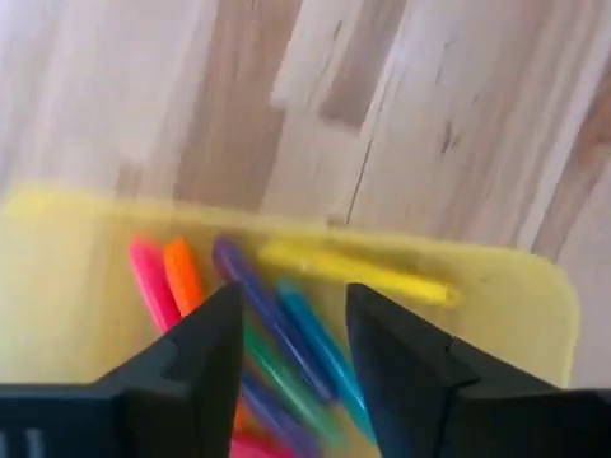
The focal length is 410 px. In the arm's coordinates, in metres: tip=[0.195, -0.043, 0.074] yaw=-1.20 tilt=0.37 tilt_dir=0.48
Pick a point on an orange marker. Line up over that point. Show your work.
Orange marker: pixel (178, 260)
Going straight down, the gripper lands at: (295, 278)
Offset right in the image ≈ -0.050 m
Offset up in the image ≈ 0.010 m
Image right, in the arm's axes = (cos(yaw), sin(yaw)) = (cos(-1.20), sin(-1.20)) = (0.362, -0.932)
Image up, in the arm's axes = (-sin(yaw), cos(yaw)) = (0.932, 0.362)
Move = offset right * image right + offset up * image up = -0.050 * (0.362, -0.932) + 0.010 * (0.932, 0.362) = (-0.009, 0.050) m
Goal = tip + move = (0.195, -0.043) + (-0.009, 0.050) = (0.186, 0.007) m
Distance to move = sqrt((-0.009)^2 + 0.050^2) = 0.051 m
Already lined up (within 0.02 m)? 0.051 >= 0.02, so no
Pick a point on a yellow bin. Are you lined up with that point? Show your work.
Yellow bin: pixel (63, 328)
Going straight down, the gripper lands at: (295, 278)
Offset right in the image ≈ -0.114 m
Offset up in the image ≈ -0.025 m
Image right, in the arm's axes = (cos(yaw), sin(yaw)) = (cos(-1.20), sin(-1.20)) = (0.362, -0.932)
Image up, in the arm's axes = (-sin(yaw), cos(yaw)) = (0.932, 0.362)
Move = offset right * image right + offset up * image up = -0.114 * (0.362, -0.932) + (-0.025) * (0.932, 0.362) = (-0.065, 0.097) m
Goal = tip + move = (0.195, -0.043) + (-0.065, 0.097) = (0.130, 0.054) m
Distance to move = sqrt((-0.065)^2 + 0.097^2) = 0.117 m
Lined up (within 0.02 m)? 0.117 >= 0.02, so no
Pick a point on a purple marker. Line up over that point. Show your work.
Purple marker: pixel (232, 266)
Going straight down, the gripper lands at: (295, 278)
Offset right in the image ≈ -0.029 m
Offset up in the image ≈ 0.006 m
Image right, in the arm's axes = (cos(yaw), sin(yaw)) = (cos(-1.20), sin(-1.20)) = (0.362, -0.932)
Image up, in the arm's axes = (-sin(yaw), cos(yaw)) = (0.932, 0.362)
Move = offset right * image right + offset up * image up = -0.029 * (0.362, -0.932) + 0.006 * (0.932, 0.362) = (-0.005, 0.029) m
Goal = tip + move = (0.195, -0.043) + (-0.005, 0.029) = (0.190, -0.014) m
Distance to move = sqrt((-0.005)^2 + 0.029^2) = 0.029 m
Already lined up (within 0.02 m)? 0.029 >= 0.02, so no
